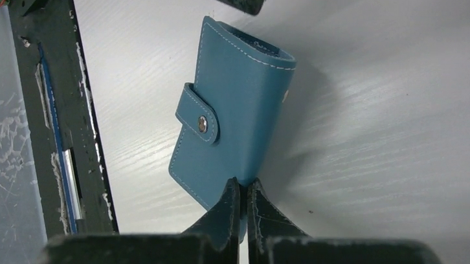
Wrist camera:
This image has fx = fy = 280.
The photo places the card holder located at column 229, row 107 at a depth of 5 inches.
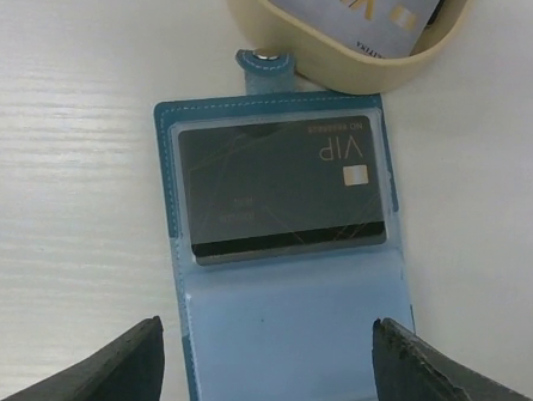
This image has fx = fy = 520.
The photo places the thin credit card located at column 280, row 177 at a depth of 9 inches.
